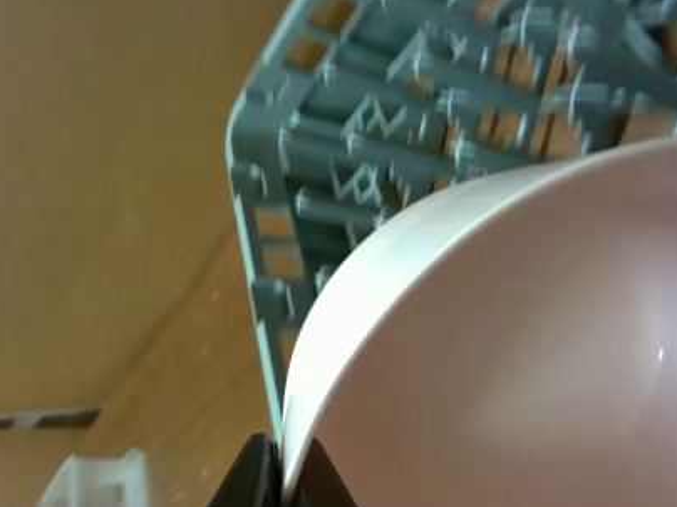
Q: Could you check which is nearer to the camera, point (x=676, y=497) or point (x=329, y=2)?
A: point (x=676, y=497)
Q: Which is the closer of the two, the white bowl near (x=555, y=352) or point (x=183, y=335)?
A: white bowl near (x=555, y=352)
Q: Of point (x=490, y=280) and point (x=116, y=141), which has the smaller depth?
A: point (x=490, y=280)
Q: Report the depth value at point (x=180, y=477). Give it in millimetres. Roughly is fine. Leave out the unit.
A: 642
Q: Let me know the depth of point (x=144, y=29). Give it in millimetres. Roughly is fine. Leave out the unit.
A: 376
